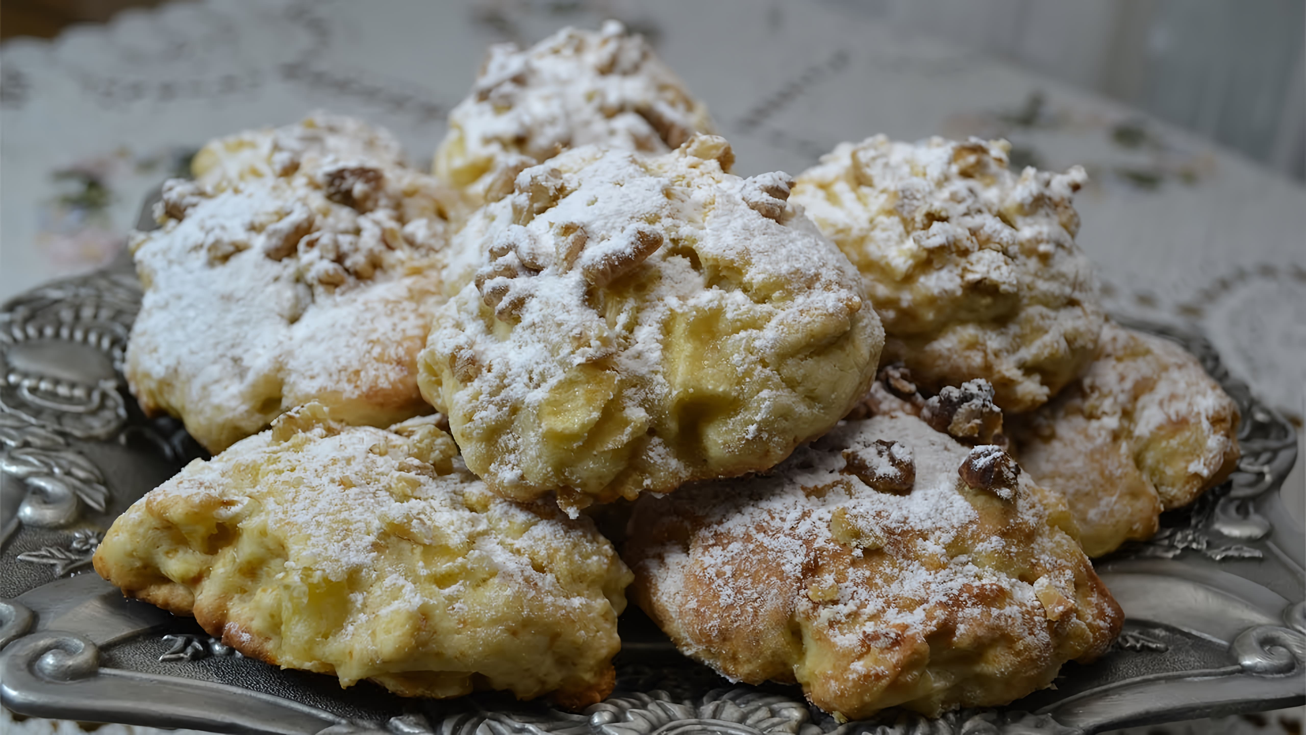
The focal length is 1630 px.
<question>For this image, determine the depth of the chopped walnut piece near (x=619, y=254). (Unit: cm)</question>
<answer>About 24.1cm.</answer>
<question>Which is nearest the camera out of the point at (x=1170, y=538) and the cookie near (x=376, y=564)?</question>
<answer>The cookie near (x=376, y=564).</answer>
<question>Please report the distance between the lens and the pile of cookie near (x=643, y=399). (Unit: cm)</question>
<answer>About 24.2cm.</answer>
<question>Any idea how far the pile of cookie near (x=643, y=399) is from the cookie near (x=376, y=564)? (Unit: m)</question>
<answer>About 0.046m.</answer>
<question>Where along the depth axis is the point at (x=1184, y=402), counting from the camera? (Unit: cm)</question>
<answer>About 29.4cm.</answer>
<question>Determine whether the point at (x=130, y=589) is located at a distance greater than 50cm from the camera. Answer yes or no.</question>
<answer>No.</answer>
